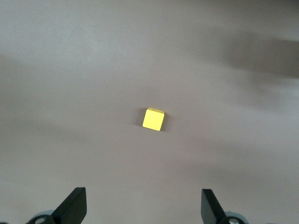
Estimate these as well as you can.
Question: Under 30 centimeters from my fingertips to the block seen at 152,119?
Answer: no

